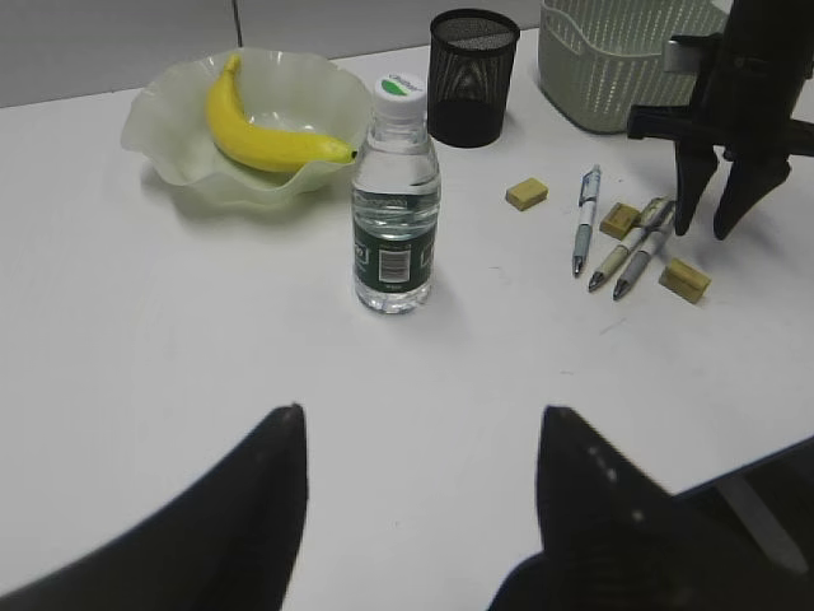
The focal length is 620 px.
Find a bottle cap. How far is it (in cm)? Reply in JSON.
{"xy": [400, 92], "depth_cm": 34.1}
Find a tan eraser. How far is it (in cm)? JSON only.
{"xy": [527, 194], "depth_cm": 54.0}
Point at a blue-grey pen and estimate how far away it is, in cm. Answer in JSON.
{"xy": [589, 194], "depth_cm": 55.3}
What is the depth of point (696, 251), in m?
0.514
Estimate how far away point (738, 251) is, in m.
0.516
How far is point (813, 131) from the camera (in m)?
0.425
